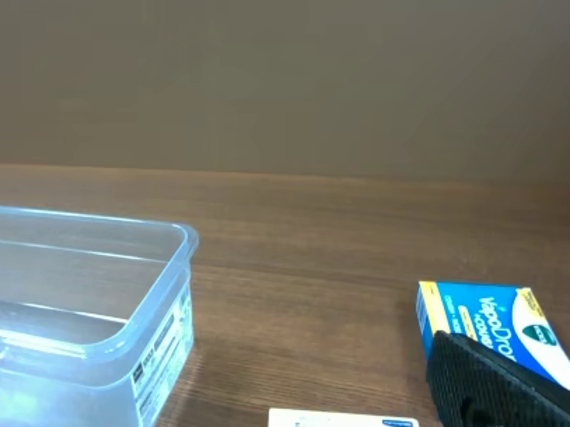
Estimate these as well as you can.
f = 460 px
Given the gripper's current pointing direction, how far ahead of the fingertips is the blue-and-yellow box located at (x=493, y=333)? 6.4 inches.
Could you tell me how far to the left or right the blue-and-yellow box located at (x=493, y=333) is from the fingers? Right 7.1 inches.
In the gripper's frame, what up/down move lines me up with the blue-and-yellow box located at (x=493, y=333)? Down 5.7 inches.
